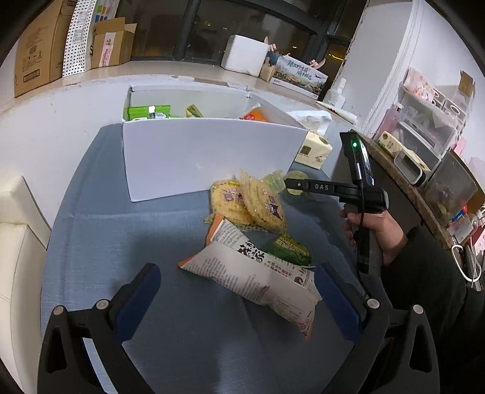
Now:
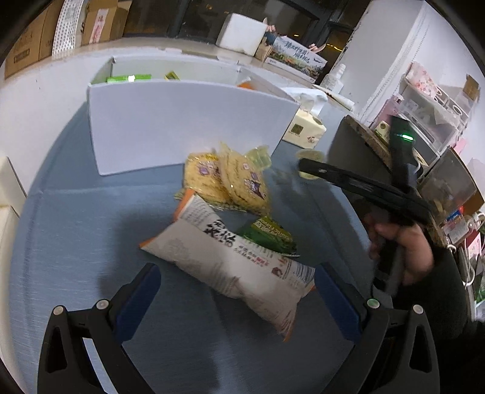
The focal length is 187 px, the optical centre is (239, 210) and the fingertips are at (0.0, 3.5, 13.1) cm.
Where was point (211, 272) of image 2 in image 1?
[245, 284]
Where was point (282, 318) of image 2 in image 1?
[304, 318]
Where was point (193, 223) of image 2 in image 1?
[228, 244]
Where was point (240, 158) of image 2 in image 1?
[259, 184]
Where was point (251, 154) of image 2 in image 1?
[267, 178]
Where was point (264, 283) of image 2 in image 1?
[288, 290]
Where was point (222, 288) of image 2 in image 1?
[254, 297]
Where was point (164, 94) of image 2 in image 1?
[191, 130]
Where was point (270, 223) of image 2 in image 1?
[288, 240]
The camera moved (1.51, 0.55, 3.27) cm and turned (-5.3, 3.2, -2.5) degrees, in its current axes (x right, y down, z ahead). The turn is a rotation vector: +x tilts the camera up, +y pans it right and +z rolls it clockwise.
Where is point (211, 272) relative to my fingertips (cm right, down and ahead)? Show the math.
Match in image 1: (245, 284)
Lens distortion: small
With the camera's turn undone = (245, 284) rotated by (5.3, -3.2, 2.5) degrees = (232, 265)
Disparity in x = 232 − 211 = 21 px
Pixels from centre = 232 − 239 = -7 px
Depth = (focal length × move right − pixels from centre × move ahead) / disparity = (187 × 1.51 − (-7) × 3.27) / 21 = (282.37 − (-22.89)) / 21 = 305.26 / 21 = 14.5 cm
Right of the camera ≈ -2.2 cm
Down from the camera ≈ 5.1 cm
Offset = (right, down, depth) − fingertips = (-2.2, 5.1, 14.5) − (0.0, 3.5, 13.1) = (-2.2, 1.6, 1.4) cm
Would the fingertips close on that exact spot? no
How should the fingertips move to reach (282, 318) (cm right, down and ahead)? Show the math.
Match in image 1: (304, 318)
Lens distortion: too large to triangulate
Estimated depth ≈ 12.7 cm
Right of the camera ≈ 3.4 cm
Down from the camera ≈ 8.6 cm
Offset = (right, down, depth) − fingertips = (3.4, 8.6, 12.7) − (0.0, 3.5, 13.1) = (3.4, 5.1, -0.4) cm
Would the fingertips close on that exact spot? no
